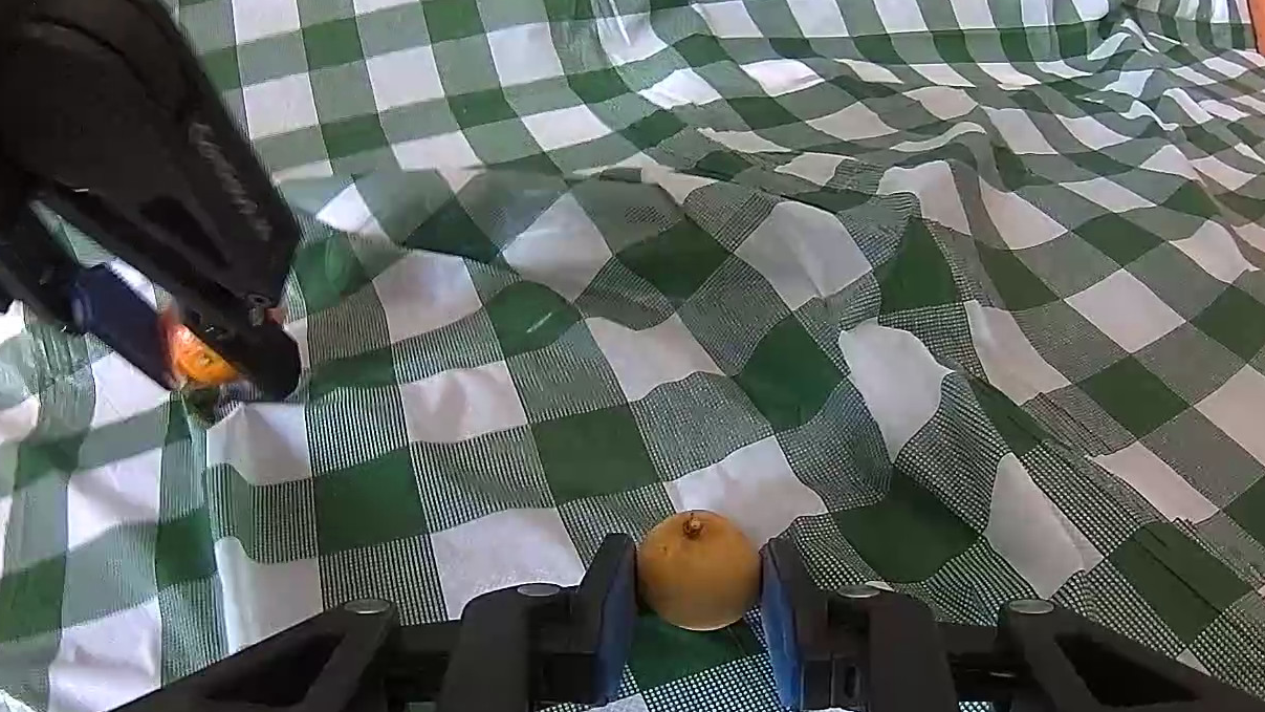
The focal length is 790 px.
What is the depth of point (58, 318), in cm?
15.3
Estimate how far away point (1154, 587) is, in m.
0.132
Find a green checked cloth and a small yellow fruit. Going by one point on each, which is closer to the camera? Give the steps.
Green checked cloth: at (758, 92), depth ≈ 35.9 cm
Small yellow fruit: at (699, 566), depth ≈ 12.2 cm
Compare the depths: 12.2 < 35.9
Closer: small yellow fruit
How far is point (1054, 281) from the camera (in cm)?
24.0
